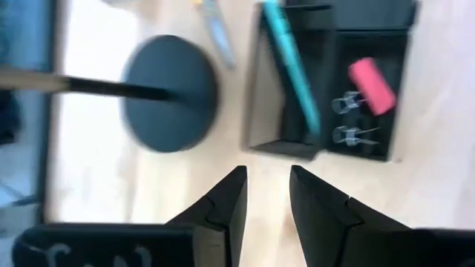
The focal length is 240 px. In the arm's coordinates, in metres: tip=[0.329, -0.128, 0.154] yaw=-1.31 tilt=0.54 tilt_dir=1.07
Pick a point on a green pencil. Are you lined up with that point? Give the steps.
Green pencil: at (292, 67)
Where the gripper would land: (310, 154)
Gap right in the picture ≈ -0.003 m
Gap up in the picture ≈ 0.075 m
Picture right, in the arm's axes = (cos(yaw), sin(yaw)) = (cos(-1.31), sin(-1.31)) = (0.258, -0.966)
Picture up, in the arm's axes = (-sin(yaw), cos(yaw)) = (0.966, 0.258)
Move = gap right × picture right + gap up × picture up = -0.003 × (0.258, -0.966) + 0.075 × (0.966, 0.258) = (0.072, 0.022) m
Goal = tip + move = (0.329, -0.128) + (0.072, 0.022) = (0.401, -0.106) m
Length of the move = √(0.072² + 0.022²) = 0.075 m
Lined up (within 0.02 m)? 0.075 ≥ 0.02, so no
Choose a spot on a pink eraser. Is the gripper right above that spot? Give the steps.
Pink eraser: at (371, 84)
Where the gripper would land: (310, 154)
Gap right in the picture ≈ 0.057 m
Gap up in the picture ≈ 0.066 m
Picture right, in the arm's axes = (cos(yaw), sin(yaw)) = (cos(-1.31), sin(-1.31)) = (0.258, -0.966)
Picture up, in the arm's axes = (-sin(yaw), cos(yaw)) = (0.966, 0.258)
Move = gap right × picture right + gap up × picture up = 0.057 × (0.258, -0.966) + 0.066 × (0.966, 0.258) = (0.078, -0.038) m
Goal = tip + move = (0.329, -0.128) + (0.078, -0.038) = (0.407, -0.166) m
Length of the move = √(0.078² + (-0.038)²) = 0.087 m
Lined up (within 0.02 m)? 0.087 ≥ 0.02, so no
